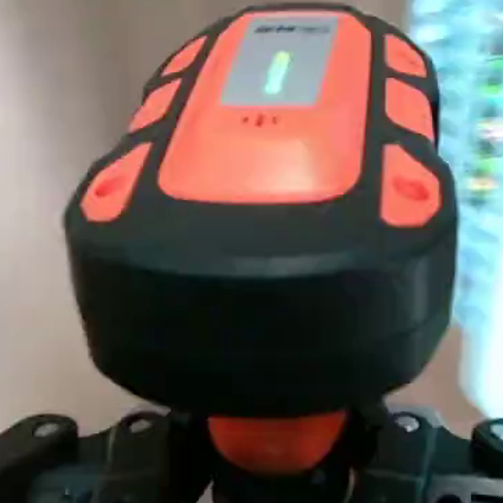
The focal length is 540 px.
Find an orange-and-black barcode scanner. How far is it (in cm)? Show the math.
Pixel: (263, 232)
Endpoints: (67, 210), (455, 210)
Apparent span = 455 - 67 = 388 px
Actual span ≈ 5.7 cm
Depth = focal length * actual span / apparent span = 540 * 5.7 / 388 = 7.9 cm
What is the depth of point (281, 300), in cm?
6.9
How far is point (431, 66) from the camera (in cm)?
11.9
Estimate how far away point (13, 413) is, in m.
0.40
